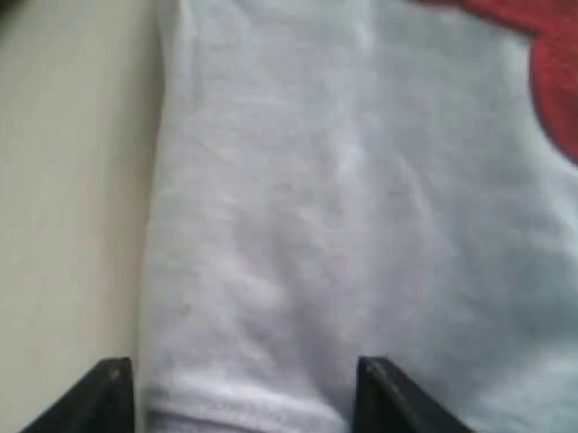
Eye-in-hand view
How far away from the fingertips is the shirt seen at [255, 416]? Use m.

0.005m.

